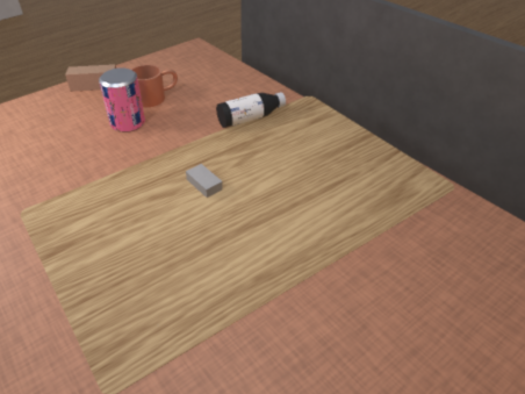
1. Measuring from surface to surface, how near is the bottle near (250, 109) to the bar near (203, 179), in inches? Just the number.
5.2
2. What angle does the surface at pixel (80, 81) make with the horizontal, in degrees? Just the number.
90
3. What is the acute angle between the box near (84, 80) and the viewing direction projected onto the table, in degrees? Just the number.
82
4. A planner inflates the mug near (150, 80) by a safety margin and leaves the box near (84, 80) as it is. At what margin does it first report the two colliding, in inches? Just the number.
2.4
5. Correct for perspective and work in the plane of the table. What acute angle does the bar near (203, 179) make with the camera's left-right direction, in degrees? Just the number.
49
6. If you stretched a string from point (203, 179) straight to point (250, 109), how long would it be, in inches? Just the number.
8.4
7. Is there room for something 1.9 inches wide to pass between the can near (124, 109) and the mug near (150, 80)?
Nope.
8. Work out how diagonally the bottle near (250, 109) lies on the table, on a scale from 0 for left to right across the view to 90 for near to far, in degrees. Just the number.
27
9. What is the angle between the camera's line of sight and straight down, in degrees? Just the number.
47
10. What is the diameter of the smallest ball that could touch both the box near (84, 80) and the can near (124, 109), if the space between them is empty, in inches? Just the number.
4.7
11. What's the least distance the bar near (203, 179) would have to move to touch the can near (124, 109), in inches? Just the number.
7.8
